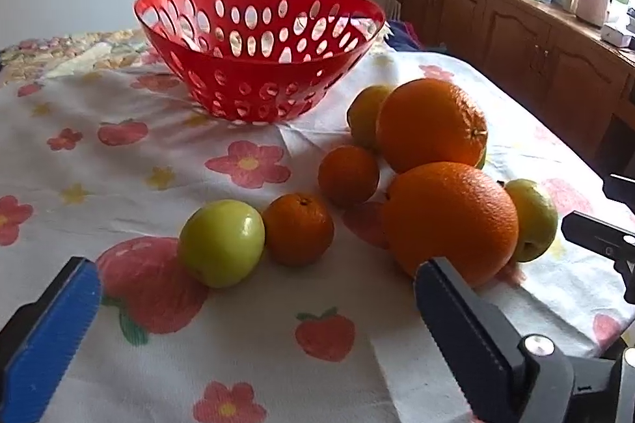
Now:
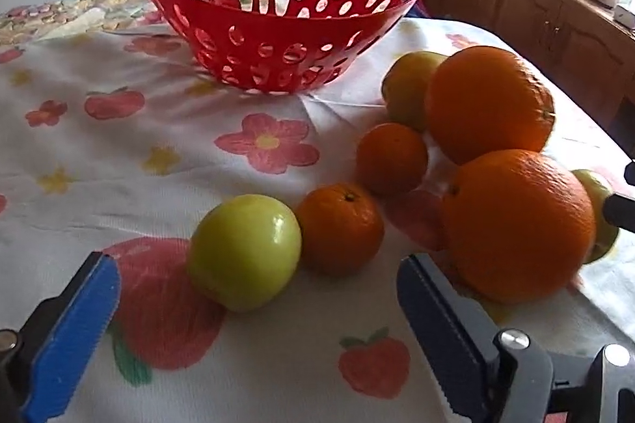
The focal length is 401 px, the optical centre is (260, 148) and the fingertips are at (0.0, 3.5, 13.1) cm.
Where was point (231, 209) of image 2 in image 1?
[209, 211]
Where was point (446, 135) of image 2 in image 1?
[392, 155]
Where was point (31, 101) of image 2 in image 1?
[51, 129]
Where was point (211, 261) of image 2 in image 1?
[194, 251]
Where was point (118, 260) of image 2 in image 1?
[125, 254]
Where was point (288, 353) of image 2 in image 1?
[255, 323]
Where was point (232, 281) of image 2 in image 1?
[209, 266]
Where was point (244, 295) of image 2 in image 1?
[219, 276]
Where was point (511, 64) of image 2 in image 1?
[445, 92]
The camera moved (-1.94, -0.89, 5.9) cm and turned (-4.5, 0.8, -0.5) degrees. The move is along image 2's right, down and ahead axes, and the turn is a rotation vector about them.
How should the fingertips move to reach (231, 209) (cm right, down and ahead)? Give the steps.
Same point in image 1: (209, 211)
Lens distortion: small
Corrected for the turn = (209, 211) rotated by (4.5, -0.8, 0.5) degrees = (203, 179)
Shift in y = 179 - 209 = -30 px
Pixels from centre = 179 - 148 = 31 px
Depth = (focal length * move down - pixels from centre * move ahead) / shift = (401 * (-0.89) - 31 * 5.9) / (-30) = (-356.89 - 182.9) / (-30) = -539.79 / (-30) = 18.0 cm
Right of the camera = (x - centre x) * depth / focal length = (231 - 260) * 18.0 / 401 = -1.3 cm
Down from the camera = (y - centre y) * depth / focal length = (209 - 148) * 18.0 / 401 = 2.7 cm
From the fingertips = (right, down, depth) - fingertips = (-1.3, 2.7, 18.0) - (0.0, 3.5, 13.1) = (-1.3, -0.8, 4.9) cm
Between the fingers? no
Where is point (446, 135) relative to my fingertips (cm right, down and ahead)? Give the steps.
Same point in image 1: (392, 155)
Lens distortion: too large to triangulate
Estimated depth ≈ 22.2 cm
Right of the camera ≈ 11.2 cm
Down from the camera ≈ -0.8 cm
From the fingertips = (right, down, depth) - fingertips = (11.2, -0.8, 22.2) - (0.0, 3.5, 13.1) = (11.2, -4.3, 9.1) cm
Between the fingers? no
